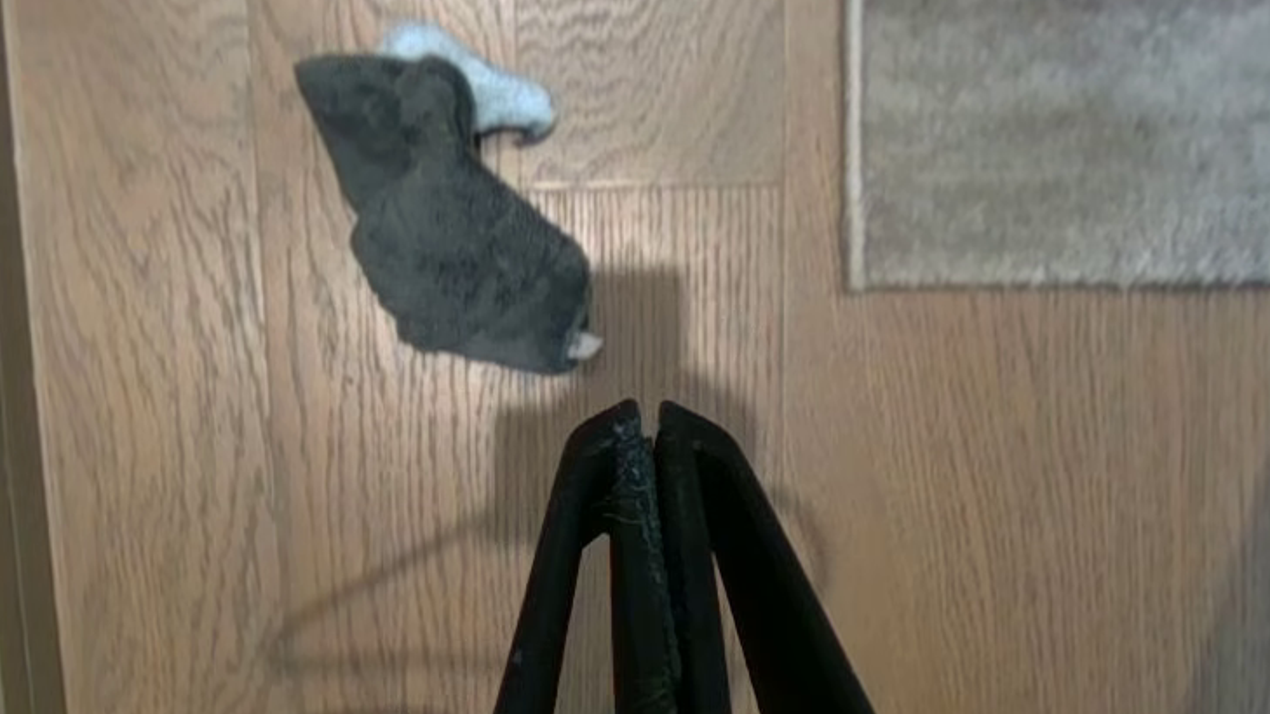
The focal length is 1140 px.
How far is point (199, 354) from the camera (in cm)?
56.2
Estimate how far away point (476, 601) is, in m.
0.58
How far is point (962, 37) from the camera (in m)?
0.53
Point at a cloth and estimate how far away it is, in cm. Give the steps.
Location: (448, 232)
Endpoints: (401, 25), (517, 370)
Size in the image = √((517 - 401)² + (370 - 25)²) = 364 px
Physical size ≈ 16.6 cm
Depth = focal length · physical size / size in the image = 1140 · 16.6 / 364 = 52.0 cm
